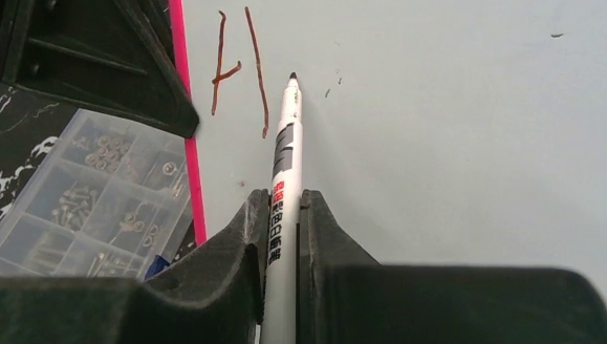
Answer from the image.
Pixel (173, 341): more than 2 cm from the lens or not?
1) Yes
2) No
1
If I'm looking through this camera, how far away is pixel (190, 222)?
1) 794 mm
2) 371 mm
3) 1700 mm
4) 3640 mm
2
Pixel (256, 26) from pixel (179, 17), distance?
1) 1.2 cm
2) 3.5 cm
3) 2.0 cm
2
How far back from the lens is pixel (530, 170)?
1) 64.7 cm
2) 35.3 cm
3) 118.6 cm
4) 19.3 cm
4
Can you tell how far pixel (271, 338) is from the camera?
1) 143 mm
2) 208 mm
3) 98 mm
3
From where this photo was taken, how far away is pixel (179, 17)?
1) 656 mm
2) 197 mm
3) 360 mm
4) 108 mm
2
